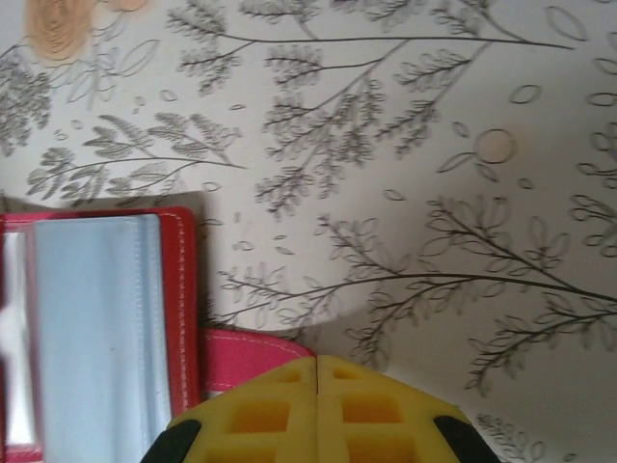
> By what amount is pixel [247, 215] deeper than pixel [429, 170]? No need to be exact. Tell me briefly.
Close to 0.02 m.
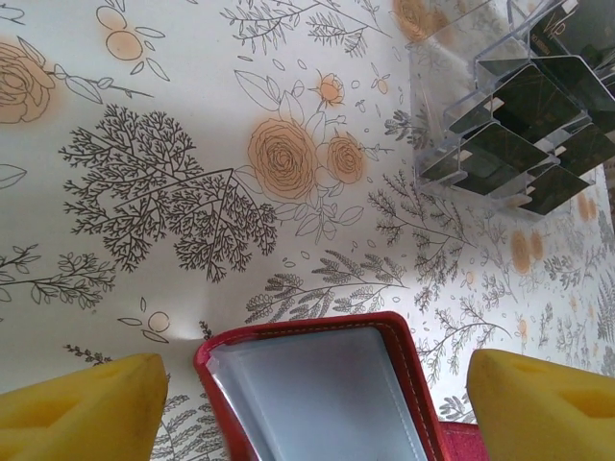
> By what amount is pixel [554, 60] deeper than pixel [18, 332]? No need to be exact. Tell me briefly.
Close to 0.09 m.
